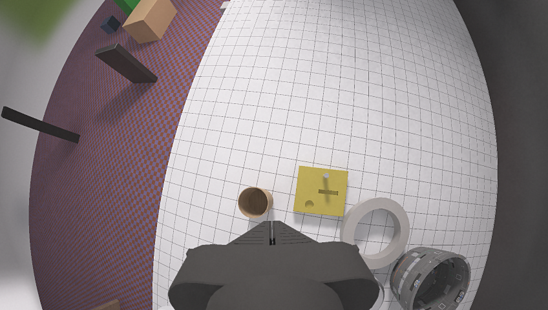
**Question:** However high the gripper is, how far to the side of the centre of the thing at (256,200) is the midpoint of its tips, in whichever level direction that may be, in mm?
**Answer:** around 40 mm

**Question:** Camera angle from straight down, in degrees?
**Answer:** around 13 deg

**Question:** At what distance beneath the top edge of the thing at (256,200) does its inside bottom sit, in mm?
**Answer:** around 51 mm

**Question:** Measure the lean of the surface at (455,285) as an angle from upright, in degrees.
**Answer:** around 3 deg

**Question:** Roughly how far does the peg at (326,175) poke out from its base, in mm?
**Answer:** around 20 mm

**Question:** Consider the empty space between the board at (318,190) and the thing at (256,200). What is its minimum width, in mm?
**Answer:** around 31 mm

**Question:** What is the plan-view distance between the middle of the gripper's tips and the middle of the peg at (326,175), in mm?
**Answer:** around 75 mm

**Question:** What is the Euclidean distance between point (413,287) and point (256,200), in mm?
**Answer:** around 259 mm

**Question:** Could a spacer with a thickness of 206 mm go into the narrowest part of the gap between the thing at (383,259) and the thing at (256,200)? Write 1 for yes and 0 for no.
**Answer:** 0

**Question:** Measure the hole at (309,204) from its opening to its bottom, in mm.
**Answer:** around 4 mm

